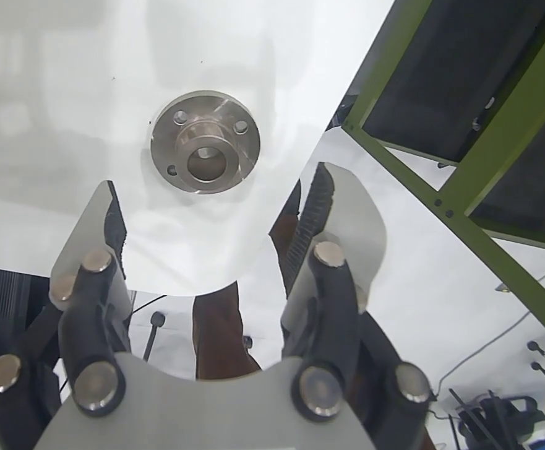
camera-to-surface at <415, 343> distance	73.8 inches
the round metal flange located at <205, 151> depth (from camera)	5.5 inches
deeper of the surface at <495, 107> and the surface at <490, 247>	the surface at <495, 107>
